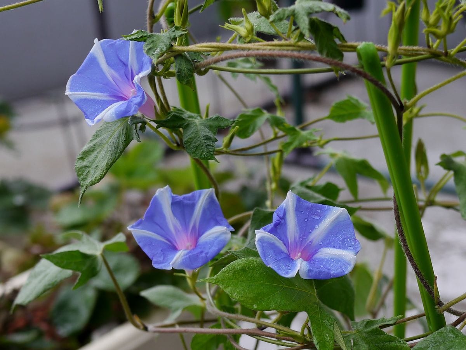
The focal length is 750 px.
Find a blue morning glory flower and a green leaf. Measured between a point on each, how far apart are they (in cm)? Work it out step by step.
Blue morning glory flower: at (181, 230), depth: about 49.8 cm
Green leaf: at (263, 286), depth: about 43.9 cm
Gap across the image: about 5.9 cm
Depth gap = 49.8 - 43.9 = 5.9 cm
Total distance = sqrt(gap across the image^2 + depth gap^2) = sqrt(5.9^2 + 5.9^2) = 8.3 cm
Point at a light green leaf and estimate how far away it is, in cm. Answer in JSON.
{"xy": [102, 151], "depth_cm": 45.2}
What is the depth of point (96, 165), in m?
0.449
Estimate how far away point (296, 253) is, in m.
0.458
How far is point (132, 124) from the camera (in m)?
0.455
